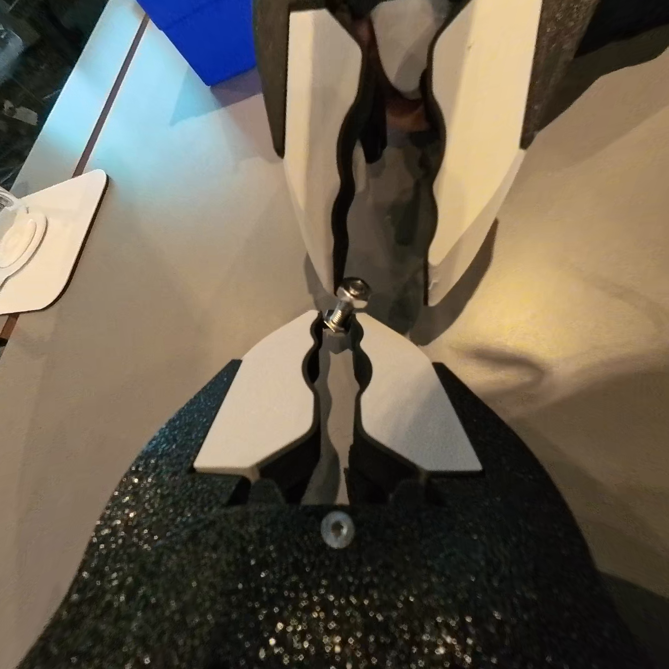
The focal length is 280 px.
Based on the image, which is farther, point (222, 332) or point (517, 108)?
point (222, 332)

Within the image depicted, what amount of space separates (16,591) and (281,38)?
326 millimetres

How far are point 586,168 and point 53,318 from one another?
405mm

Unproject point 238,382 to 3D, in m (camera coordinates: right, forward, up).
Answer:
(-0.029, 0.086, -0.015)

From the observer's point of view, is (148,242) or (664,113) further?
(148,242)

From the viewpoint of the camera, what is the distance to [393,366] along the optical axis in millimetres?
94

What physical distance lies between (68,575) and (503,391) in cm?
26.1

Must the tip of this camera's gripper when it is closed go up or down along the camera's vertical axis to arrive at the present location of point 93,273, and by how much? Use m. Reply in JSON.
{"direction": "up", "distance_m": 0.047}

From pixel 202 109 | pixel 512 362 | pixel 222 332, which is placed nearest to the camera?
pixel 512 362

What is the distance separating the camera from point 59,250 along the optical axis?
0.286 metres

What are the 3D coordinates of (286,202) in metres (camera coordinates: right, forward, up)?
(-0.034, 0.201, 0.094)

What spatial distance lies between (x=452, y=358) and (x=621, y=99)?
156mm

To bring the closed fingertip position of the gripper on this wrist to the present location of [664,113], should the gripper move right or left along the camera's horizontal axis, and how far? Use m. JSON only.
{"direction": "right", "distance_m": 0.154}

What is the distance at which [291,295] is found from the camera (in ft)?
0.569

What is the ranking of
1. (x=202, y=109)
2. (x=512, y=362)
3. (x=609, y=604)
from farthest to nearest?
(x=202, y=109) → (x=512, y=362) → (x=609, y=604)

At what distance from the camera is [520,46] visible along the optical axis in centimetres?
7.7

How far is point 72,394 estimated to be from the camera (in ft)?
0.707

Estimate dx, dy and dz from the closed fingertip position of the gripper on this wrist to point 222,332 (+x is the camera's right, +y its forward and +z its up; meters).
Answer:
(-0.073, 0.039, -0.008)

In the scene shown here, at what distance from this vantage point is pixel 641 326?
110 millimetres

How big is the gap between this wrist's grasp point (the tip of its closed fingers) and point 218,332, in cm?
8.7

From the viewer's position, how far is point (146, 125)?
31.5cm

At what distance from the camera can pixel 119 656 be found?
37 millimetres

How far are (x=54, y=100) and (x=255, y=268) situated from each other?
3.488 m

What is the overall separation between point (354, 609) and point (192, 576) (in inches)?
1.01

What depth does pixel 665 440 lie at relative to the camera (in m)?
0.098

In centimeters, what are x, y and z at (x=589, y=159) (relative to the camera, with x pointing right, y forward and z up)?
(12.4, 13.7, 8.5)

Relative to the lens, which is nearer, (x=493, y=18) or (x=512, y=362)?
(x=493, y=18)
